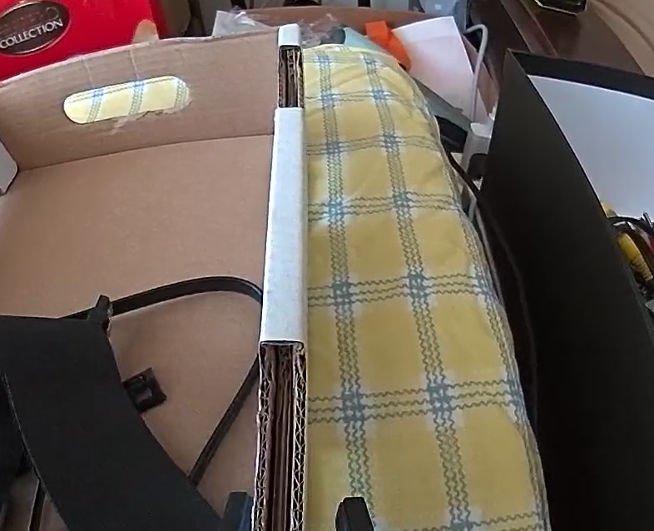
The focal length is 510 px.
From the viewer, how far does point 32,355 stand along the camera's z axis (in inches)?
5.09

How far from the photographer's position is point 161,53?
22.2cm

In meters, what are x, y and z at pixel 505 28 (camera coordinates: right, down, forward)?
(0.215, -0.297, 0.554)

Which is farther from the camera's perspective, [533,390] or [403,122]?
[403,122]

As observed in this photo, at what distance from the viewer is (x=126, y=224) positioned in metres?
0.22

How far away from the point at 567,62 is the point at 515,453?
0.23m

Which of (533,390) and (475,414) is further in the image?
(533,390)

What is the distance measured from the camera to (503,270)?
0.866 feet

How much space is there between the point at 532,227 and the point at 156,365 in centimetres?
18.2

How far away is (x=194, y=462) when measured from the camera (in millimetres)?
147

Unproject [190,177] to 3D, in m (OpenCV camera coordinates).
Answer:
(-0.064, -0.044, 0.238)

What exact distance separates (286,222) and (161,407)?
7.9 cm

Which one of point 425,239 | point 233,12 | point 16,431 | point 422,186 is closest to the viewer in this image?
point 16,431

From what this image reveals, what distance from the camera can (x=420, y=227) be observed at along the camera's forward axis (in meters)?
0.21

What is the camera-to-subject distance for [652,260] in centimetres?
25.9

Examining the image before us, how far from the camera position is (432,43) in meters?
0.67

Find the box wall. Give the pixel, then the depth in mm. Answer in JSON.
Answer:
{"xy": [282, 322], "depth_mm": 109}

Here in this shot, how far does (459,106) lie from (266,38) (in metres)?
0.48
